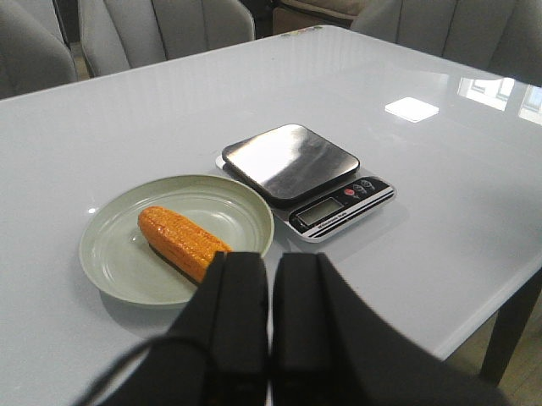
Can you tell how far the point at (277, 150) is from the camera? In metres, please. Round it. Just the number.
0.55
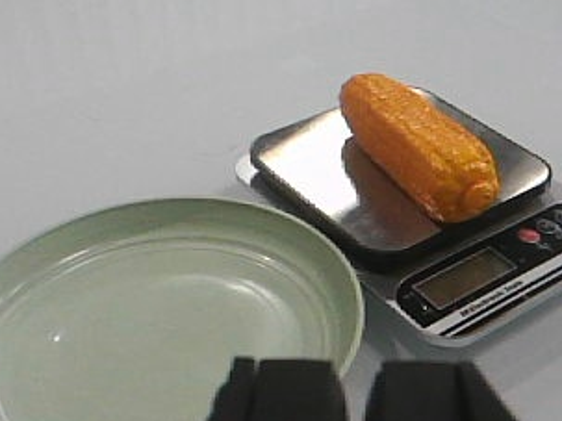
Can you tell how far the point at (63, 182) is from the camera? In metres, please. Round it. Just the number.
0.60
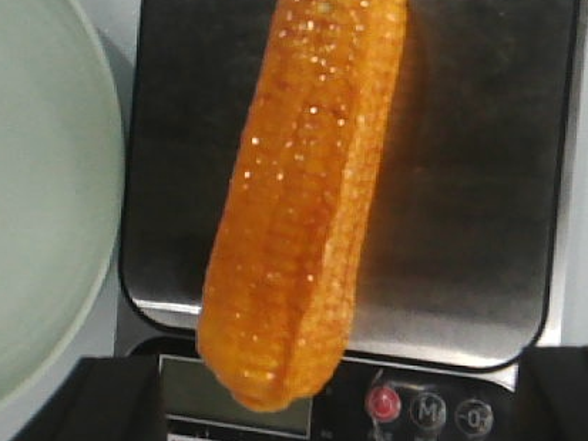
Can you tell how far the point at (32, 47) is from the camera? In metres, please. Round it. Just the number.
0.27
